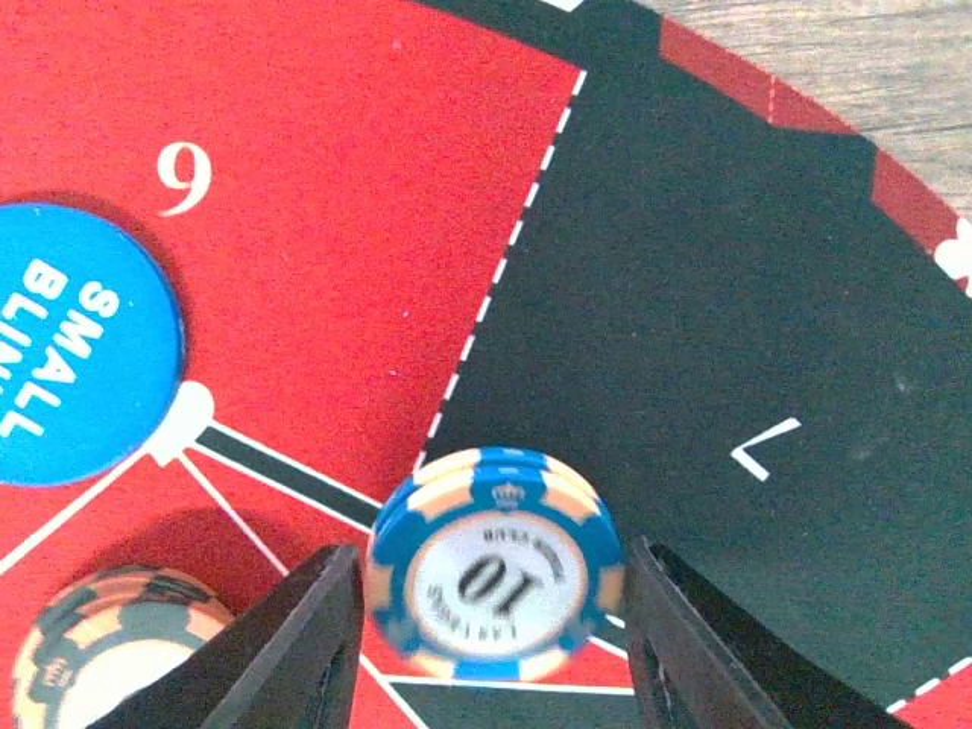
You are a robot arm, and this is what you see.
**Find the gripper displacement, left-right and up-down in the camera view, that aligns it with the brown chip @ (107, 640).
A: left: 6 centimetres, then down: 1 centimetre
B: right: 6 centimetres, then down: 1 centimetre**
A: left: 6 centimetres, then down: 1 centimetre

